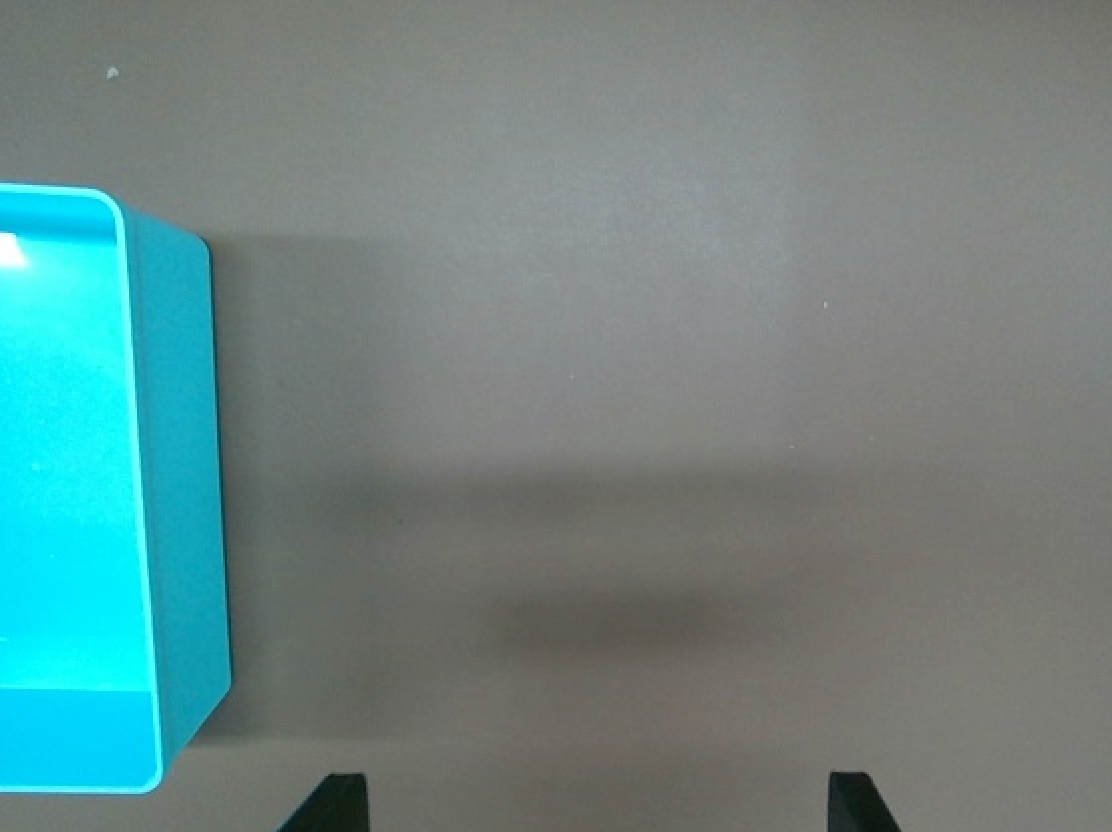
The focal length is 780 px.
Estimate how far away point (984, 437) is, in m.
0.511
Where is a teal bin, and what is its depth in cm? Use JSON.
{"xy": [113, 587], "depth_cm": 50.8}
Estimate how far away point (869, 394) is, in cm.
50.2
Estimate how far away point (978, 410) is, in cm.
50.8
